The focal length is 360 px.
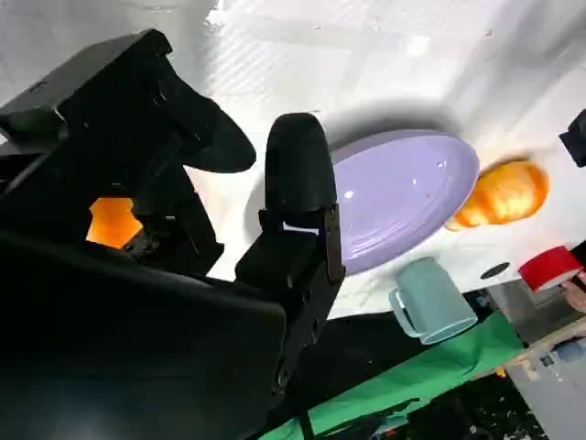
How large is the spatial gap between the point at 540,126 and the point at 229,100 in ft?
0.93

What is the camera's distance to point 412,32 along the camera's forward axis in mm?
196

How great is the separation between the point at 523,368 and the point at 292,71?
287.1 centimetres

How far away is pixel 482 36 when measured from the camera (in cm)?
21.4

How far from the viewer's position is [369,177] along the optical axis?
0.955 ft

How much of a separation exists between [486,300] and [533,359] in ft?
5.12

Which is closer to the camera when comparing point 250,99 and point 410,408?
point 250,99

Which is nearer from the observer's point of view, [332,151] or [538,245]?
[332,151]

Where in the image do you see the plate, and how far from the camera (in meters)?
(403,197), 0.335 meters

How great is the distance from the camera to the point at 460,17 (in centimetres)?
19.8

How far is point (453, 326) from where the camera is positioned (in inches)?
18.02

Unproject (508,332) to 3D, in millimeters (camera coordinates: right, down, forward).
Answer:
(660, 333, 1090)

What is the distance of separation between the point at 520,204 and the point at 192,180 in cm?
30.2

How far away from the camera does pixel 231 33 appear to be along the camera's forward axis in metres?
0.17

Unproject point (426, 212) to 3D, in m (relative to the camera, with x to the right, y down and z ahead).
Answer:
(0.132, -0.011, 0.356)

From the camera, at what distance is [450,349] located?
100.0 cm

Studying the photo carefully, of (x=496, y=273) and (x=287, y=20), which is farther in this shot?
(x=496, y=273)

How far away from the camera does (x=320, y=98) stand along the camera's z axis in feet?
0.70
